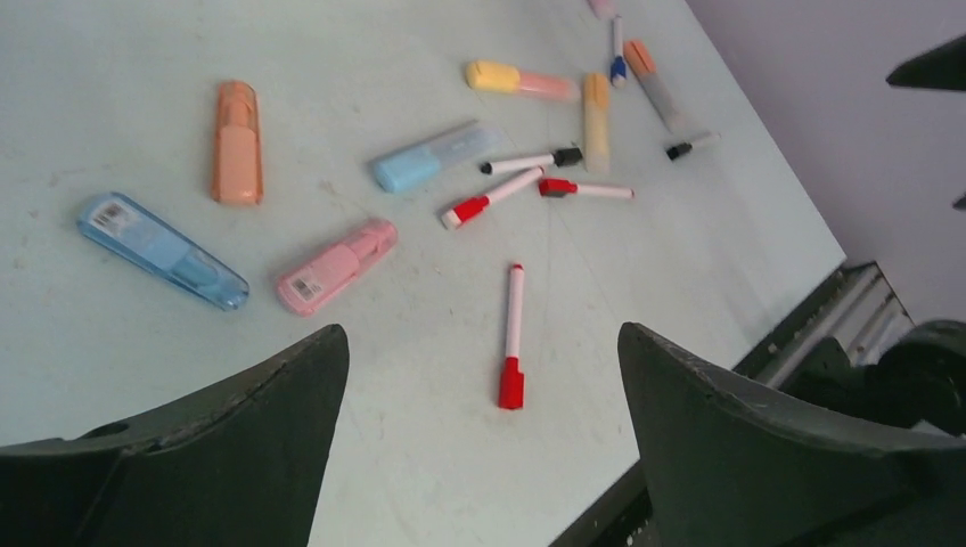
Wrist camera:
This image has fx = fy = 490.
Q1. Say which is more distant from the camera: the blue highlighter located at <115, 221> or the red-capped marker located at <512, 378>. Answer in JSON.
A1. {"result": "red-capped marker"}

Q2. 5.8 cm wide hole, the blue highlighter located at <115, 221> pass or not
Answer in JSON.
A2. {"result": true}

